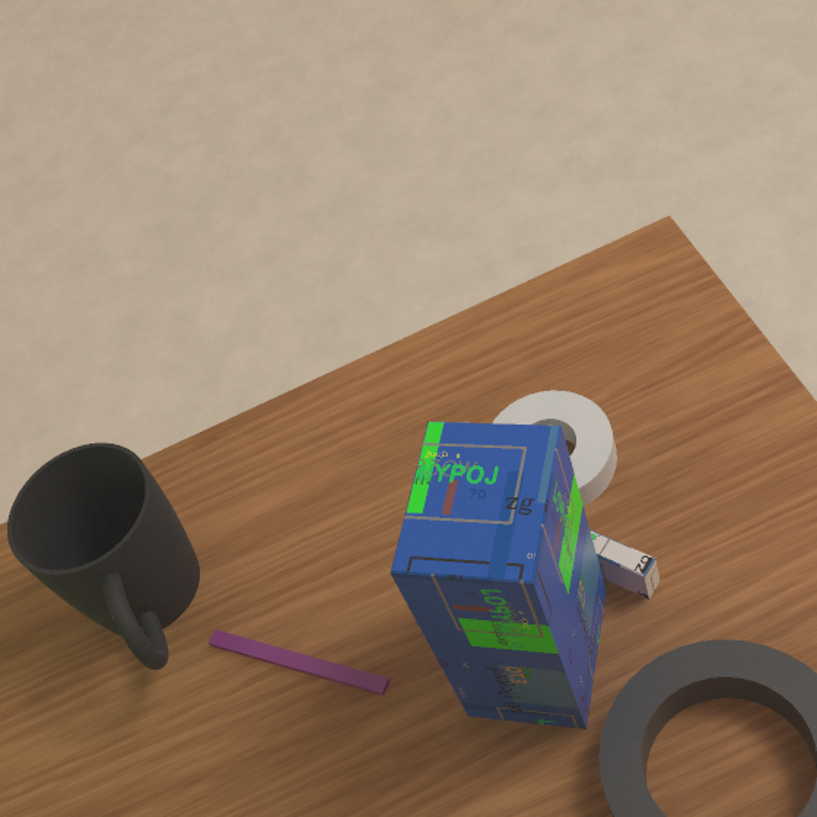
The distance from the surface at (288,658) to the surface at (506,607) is 19.1 centimetres.
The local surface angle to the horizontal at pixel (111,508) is 84 degrees.
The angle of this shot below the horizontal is 51 degrees.
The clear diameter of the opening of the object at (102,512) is 7.5 centimetres.
